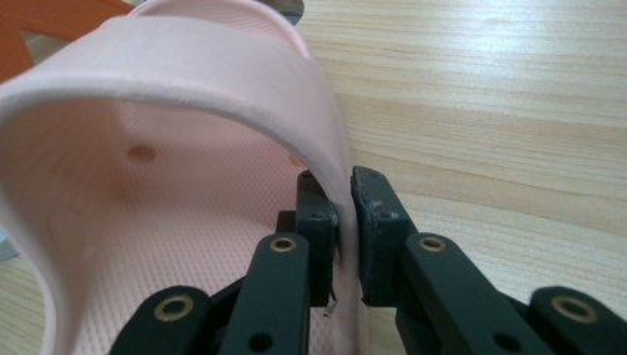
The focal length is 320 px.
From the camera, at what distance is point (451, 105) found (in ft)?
0.506

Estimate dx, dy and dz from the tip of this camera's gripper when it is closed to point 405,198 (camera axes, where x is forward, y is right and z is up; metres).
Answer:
(0.027, 0.032, -0.003)

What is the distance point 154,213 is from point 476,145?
15.3 centimetres

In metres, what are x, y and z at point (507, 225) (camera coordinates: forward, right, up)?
(0.126, 0.077, -0.019)

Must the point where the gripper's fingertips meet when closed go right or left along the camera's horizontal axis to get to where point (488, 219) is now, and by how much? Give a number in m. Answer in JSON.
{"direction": "right", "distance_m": 0.062}

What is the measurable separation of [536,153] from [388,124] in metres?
0.064

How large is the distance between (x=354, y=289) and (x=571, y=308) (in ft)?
0.158

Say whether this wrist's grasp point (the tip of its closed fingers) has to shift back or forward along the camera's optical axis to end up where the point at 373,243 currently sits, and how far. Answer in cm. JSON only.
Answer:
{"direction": "back", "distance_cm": 3.7}

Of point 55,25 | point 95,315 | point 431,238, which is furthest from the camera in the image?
point 55,25

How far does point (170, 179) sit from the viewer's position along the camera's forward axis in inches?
6.46

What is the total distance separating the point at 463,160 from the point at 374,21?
103mm

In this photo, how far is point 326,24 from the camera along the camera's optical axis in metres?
0.199

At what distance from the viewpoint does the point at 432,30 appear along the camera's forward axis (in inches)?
7.00

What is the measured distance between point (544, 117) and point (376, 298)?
0.121 m

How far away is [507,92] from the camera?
0.151m

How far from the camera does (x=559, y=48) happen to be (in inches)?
6.12

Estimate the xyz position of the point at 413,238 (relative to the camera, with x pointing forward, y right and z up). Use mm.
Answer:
(73, 23, -14)

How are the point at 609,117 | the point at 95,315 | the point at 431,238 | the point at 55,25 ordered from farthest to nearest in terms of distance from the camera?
the point at 55,25
the point at 609,117
the point at 95,315
the point at 431,238

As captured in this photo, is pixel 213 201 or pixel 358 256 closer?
pixel 358 256

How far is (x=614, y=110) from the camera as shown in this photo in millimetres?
136

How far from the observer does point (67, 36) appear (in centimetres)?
17.4

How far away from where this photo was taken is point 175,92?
0.069 m

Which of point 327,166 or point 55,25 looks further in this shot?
point 55,25

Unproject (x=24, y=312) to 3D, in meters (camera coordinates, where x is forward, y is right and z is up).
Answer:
(0.154, -0.139, -0.065)

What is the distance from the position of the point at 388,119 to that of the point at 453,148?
1.32 inches

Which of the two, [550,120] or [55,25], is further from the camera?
[55,25]

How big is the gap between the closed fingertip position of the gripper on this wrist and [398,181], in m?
0.043
